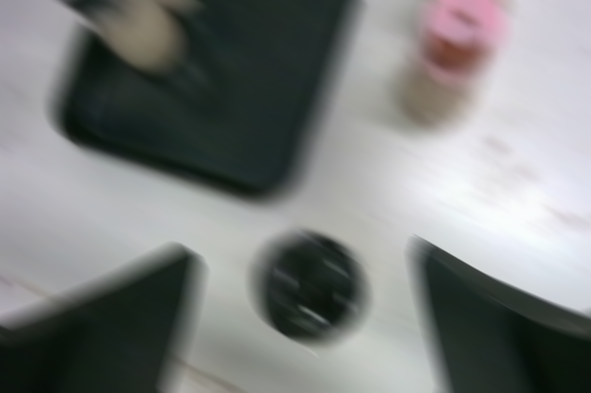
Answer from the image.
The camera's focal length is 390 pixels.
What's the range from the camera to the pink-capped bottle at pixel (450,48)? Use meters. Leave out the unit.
0.232
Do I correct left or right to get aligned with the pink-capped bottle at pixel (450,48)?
right
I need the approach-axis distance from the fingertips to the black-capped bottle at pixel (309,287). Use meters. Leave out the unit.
0.020
